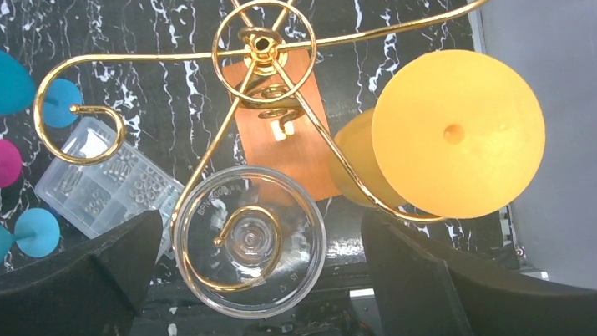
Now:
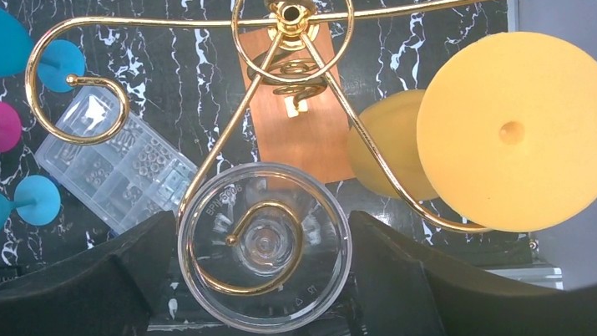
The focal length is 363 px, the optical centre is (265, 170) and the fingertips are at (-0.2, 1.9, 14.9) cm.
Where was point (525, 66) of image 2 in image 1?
[459, 77]
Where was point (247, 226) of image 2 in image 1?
[234, 225]
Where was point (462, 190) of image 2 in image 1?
[415, 185]
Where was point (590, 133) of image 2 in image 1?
[518, 130]
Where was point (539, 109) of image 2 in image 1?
[475, 112]
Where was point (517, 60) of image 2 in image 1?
[451, 73]
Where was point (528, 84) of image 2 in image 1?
[462, 92]
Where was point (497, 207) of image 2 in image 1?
[445, 197]
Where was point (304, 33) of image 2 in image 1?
[275, 60]
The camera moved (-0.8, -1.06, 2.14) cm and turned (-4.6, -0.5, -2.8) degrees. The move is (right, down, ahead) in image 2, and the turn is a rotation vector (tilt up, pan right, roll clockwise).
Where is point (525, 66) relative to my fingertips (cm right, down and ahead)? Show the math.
Same point in image 1: (459, 77)
Lens distortion: small
Corrected for the turn = (459, 77) rotated by (4.6, 0.5, 2.8) degrees = (473, 55)
Shift in x = 473 - 525 = -52 px
Pixels from centre = 473 - 265 = 208 px
Depth = (focal length · move right - pixels from centre · move ahead) / shift = (363 · (-0.8) - 208 · 2.14) / (-52) = (-290.4 - 445.12) / (-52) = -735.52 / (-52) = 14.1 cm
Right of the camera = (x - centre x) · depth / focal length = (525 - 265) · 14.1 / 363 = 10.1 cm
Down from the camera = (y - centre y) · depth / focal length = (66 - 170) · 14.1 / 363 = -4.0 cm
From the fingertips = (right, down, depth) - fingertips = (10.1, -4.0, 14.1) - (-0.2, 1.9, 14.9) = (10.3, -5.9, -0.8) cm
Between the fingers? no
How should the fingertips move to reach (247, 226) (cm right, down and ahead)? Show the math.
Same point in image 1: (234, 225)
Lens distortion: small
Corrected for the turn = (234, 225) rotated by (4.6, 0.5, 2.8) degrees = (236, 194)
Shift in y = 194 - 226 = -32 px
Pixels from centre = 194 - 170 = 24 px
Depth = (focal length · move down - pixels from centre · move ahead) / shift = (363 · (-1.06) - 24 · 2.14) / (-32) = (-384.78 - 51.36) / (-32) = -436.14 / (-32) = 13.6 cm
Right of the camera = (x - centre x) · depth / focal length = (247 - 265) · 13.6 / 363 = -0.7 cm
Down from the camera = (y - centre y) · depth / focal length = (226 - 170) · 13.6 / 363 = 2.1 cm
From the fingertips = (right, down, depth) - fingertips = (-0.7, 2.1, 13.6) - (-0.2, 1.9, 14.9) = (-0.5, 0.2, -1.3) cm
Between the fingers? yes
